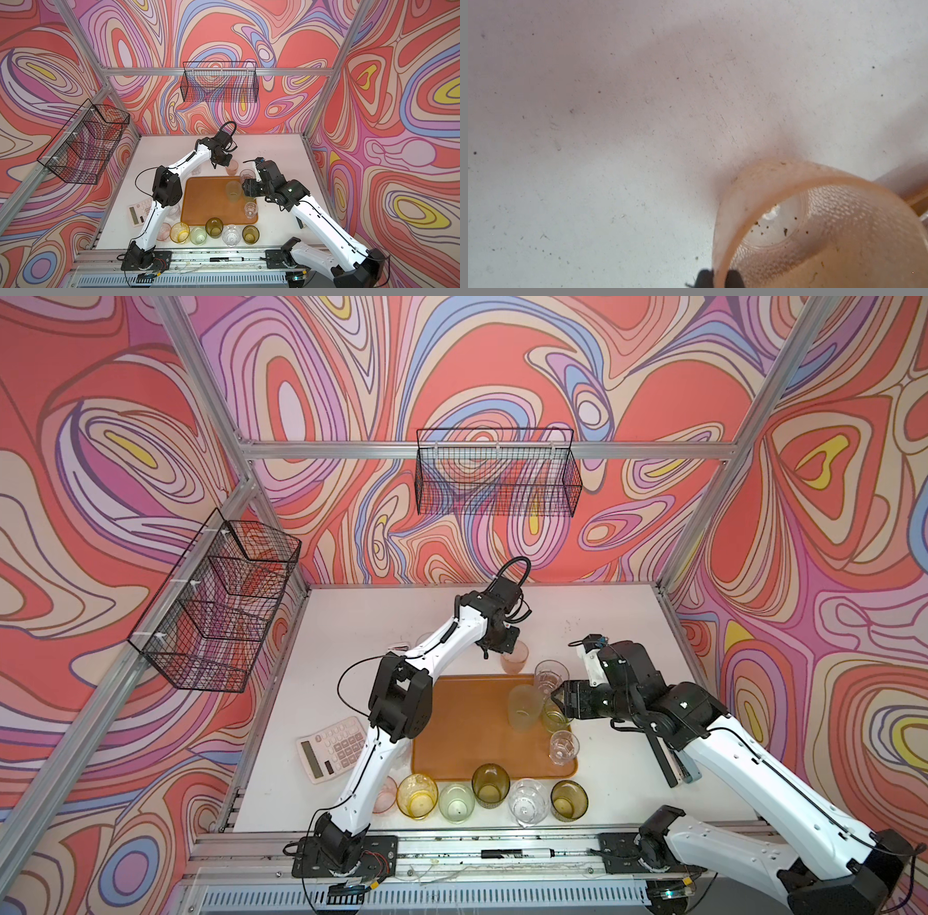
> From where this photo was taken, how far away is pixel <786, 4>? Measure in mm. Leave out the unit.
152
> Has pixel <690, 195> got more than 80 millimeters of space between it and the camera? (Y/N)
Y.
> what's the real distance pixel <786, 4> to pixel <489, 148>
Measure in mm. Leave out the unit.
169
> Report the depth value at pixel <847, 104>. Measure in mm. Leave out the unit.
161
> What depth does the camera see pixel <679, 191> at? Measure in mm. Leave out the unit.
166
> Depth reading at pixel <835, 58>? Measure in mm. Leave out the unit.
157
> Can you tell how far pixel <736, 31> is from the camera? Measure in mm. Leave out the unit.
154
